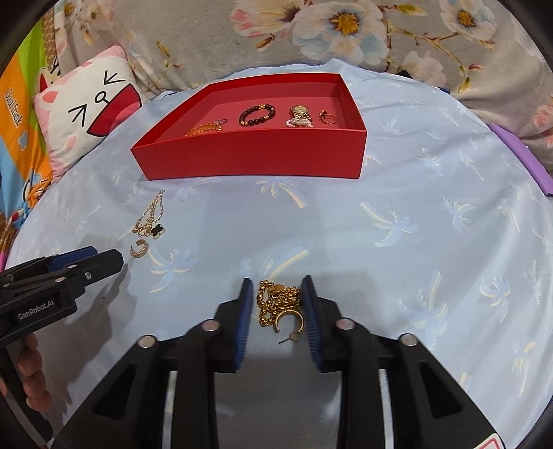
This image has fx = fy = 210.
How far does point (123, 195) lie from the point of view of this shot? Round it.
Answer:
0.21 metres
How far into the scene is point (197, 196), counting from the camera? Round it.
Answer:
0.19 metres
Point (124, 167) or point (419, 180): which one is farther away from the camera?
Answer:
Point (124, 167)
From where this photo was taken, how far away is point (242, 54)? Round it.
Answer:
0.40 metres
